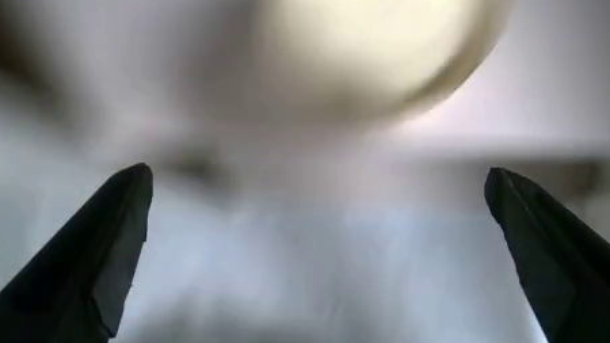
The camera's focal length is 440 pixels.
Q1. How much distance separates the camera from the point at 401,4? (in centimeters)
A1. ~32 centimeters

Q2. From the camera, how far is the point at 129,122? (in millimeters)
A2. ~347 millimeters

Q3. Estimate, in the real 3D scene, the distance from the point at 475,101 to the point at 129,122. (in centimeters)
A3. ~26 centimeters

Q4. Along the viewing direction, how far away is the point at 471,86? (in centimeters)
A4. ~30 centimeters

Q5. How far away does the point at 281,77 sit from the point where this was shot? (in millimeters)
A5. ~331 millimeters

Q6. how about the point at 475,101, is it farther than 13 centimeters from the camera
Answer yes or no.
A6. yes

